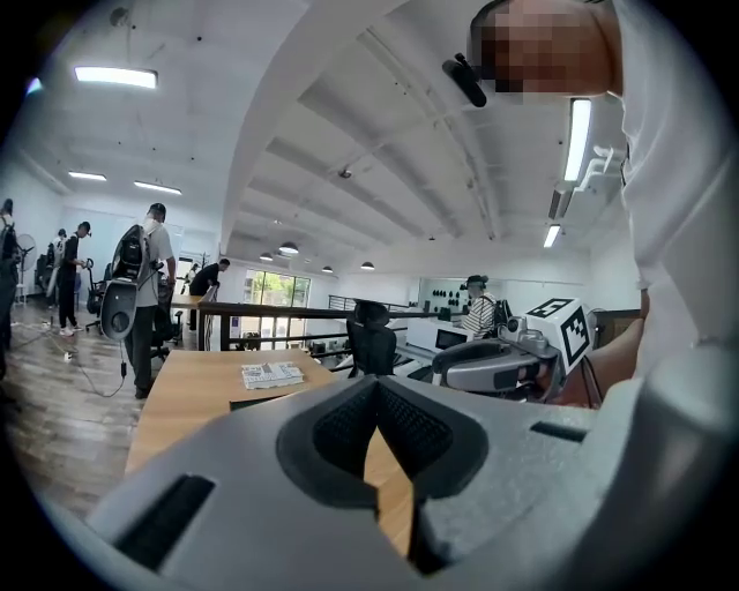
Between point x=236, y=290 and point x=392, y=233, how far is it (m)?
6.35 meters.

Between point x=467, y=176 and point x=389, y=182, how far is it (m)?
1.70 meters.

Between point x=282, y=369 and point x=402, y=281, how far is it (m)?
5.57 meters.

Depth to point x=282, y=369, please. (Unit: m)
0.72 meters.

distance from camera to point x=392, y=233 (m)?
6.34 meters.

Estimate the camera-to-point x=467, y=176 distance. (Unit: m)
2.41 meters.

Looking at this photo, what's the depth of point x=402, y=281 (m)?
6.03 meters.

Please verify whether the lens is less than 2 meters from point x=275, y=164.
No.

